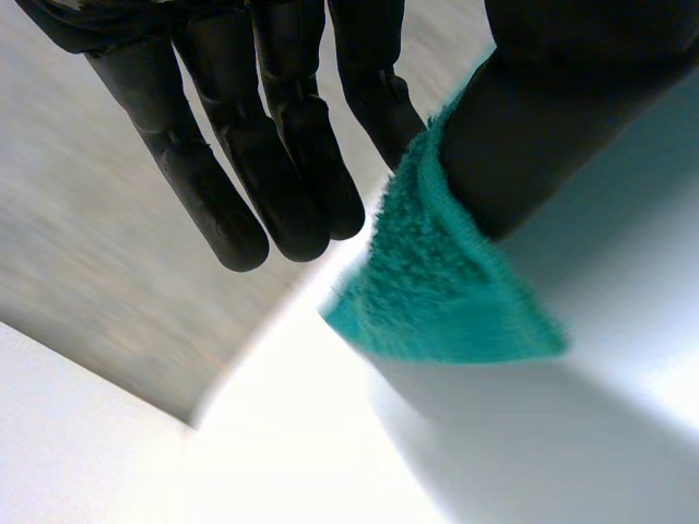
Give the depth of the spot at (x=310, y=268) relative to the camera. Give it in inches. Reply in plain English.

That's 22.9 inches.

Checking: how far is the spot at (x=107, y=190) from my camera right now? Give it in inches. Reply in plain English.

It's about 19.3 inches away.

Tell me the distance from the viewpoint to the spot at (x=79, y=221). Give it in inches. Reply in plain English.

About 19.3 inches from the camera.

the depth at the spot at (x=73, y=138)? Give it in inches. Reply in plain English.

Somewhere near 18.5 inches.

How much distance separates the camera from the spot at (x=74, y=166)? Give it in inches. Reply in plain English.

About 18.7 inches.

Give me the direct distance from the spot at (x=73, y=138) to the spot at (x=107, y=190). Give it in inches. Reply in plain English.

I get 2.5 inches.

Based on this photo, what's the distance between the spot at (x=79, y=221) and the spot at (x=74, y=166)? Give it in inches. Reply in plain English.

About 2.4 inches.

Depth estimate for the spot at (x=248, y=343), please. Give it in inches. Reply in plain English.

It's 22.8 inches away.

